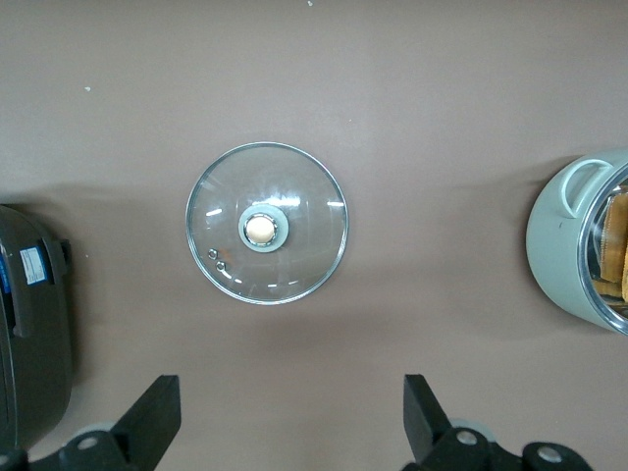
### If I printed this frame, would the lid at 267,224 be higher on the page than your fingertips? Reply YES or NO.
YES

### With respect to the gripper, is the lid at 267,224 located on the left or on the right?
left

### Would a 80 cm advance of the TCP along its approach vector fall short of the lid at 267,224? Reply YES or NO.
NO

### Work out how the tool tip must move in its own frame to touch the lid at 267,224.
5.7 cm left, 5.2 cm up and 35.2 cm forward

